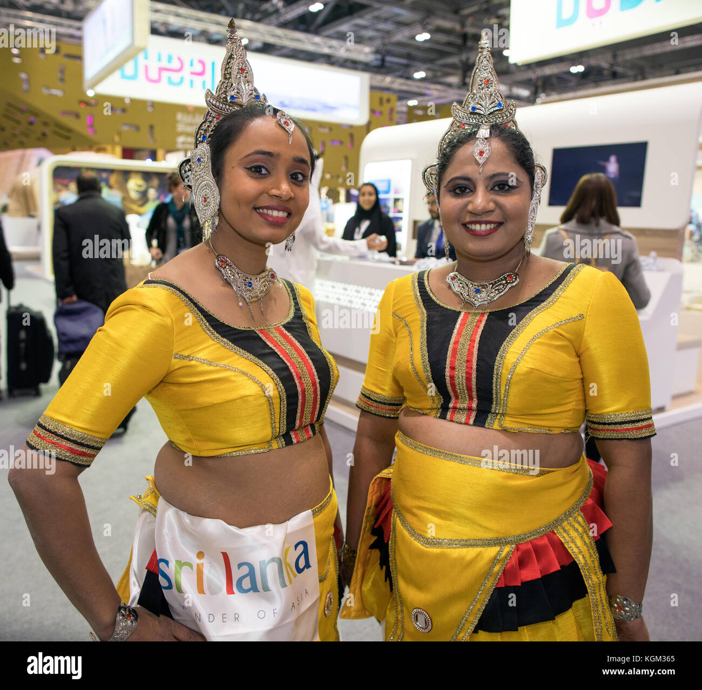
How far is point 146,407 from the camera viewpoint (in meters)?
4.84

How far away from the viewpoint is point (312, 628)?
125 cm

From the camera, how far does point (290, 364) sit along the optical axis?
1223mm

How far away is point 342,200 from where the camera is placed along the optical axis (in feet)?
44.8

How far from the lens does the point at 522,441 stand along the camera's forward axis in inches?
48.2

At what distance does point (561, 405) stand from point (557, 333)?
0.15 meters

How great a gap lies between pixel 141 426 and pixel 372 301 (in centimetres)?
186

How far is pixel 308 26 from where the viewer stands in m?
11.8

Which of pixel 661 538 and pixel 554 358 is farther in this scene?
pixel 661 538

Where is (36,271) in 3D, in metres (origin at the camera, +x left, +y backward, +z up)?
(5.97, -11.35, 1.39)

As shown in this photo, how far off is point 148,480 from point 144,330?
47 cm

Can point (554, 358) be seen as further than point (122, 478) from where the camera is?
No

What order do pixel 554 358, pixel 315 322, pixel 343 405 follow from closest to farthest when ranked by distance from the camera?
pixel 554 358 → pixel 315 322 → pixel 343 405

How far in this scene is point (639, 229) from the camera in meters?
5.54

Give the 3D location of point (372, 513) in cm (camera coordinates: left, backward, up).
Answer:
(-5, -151, -43)

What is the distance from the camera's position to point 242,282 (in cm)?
125

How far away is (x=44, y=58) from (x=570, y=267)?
36.6 feet

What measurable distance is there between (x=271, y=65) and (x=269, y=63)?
0.12ft

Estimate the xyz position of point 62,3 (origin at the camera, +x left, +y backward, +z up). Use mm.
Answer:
(5033, -10438, 5967)

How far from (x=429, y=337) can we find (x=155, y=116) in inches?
437

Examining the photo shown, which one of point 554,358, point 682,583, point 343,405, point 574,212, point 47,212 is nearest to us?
point 554,358

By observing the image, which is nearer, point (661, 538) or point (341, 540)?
point (341, 540)

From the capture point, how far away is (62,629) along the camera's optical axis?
85.7 inches
